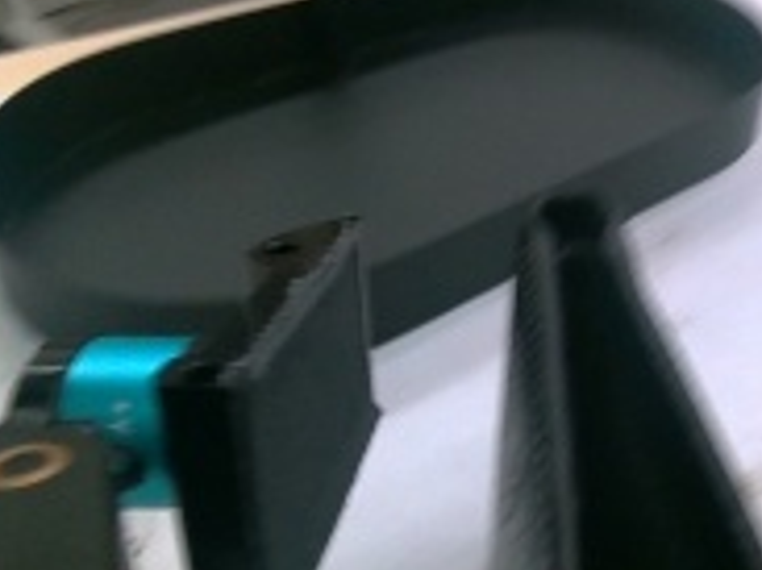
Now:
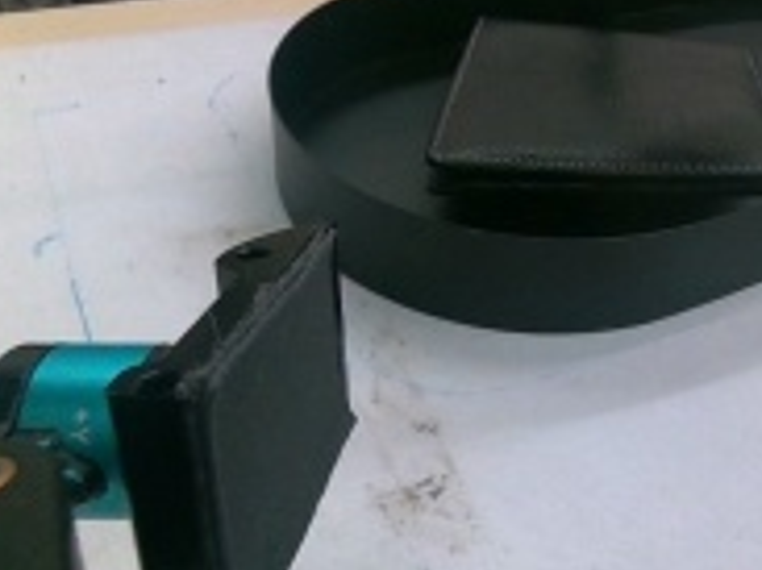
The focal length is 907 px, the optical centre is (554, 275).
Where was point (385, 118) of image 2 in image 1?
[112, 186]
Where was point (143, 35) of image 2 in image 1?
out of view
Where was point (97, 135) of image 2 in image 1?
out of view
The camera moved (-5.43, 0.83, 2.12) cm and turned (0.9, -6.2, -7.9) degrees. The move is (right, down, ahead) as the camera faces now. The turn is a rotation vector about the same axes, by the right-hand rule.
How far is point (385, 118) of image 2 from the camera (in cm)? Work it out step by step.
Same point in image 1: (112, 186)
Lens distortion: small
Corrected for the turn = (112, 186) rotated by (-0.9, 6.2, 7.9) degrees = (243, 153)
Parallax in x = 243 - 385 = -142 px
Pixels from centre = 243 - 554 = -311 px
Depth = (focal length · move right - pixels from centre · move ahead) / parallax = (907 · (-5.43) - (-311) · 2.12) / (-142) = (-4925.01 - (-659.32)) / (-142) = -4265.69 / (-142) = 30.0 cm
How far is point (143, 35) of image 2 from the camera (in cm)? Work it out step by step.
Same point in image 1: out of view, so can't triangulate
Depth by eye ≈ 32.5 cm
